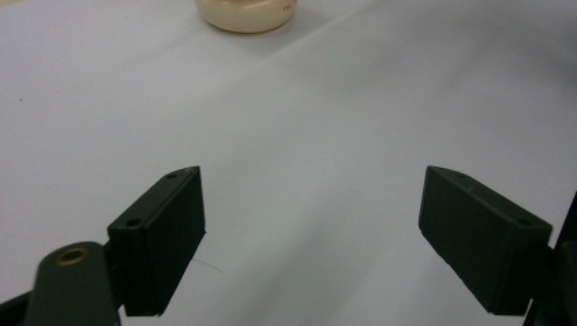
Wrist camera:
Please compute the straight-line distance between the surface at x=520, y=224 and the surface at x=452, y=186.
(A) 2.1cm (B) 3.6cm
A
How far away does the surface at x=315, y=164 sit from the point where this was shot?
(A) 20.3cm (B) 37.1cm (C) 11.1cm
A
Compute the depth of the white table located at x=328, y=122 in camera coordinates.
(A) 40.4cm (B) 22.7cm
B
Judging from the image, how far is the white table located at x=328, y=122 from the surface at x=349, y=52?
(A) 20.7cm (B) 9.9cm (C) 2.3cm (D) 4.7cm
B
So how far is the surface at x=543, y=201 from the surface at x=315, y=164?
(A) 22.7cm (B) 33.7cm (C) 15.3cm
C
i need the depth for the cream-coloured cup located at x=246, y=14
(A) 26.9cm (B) 52.3cm
A
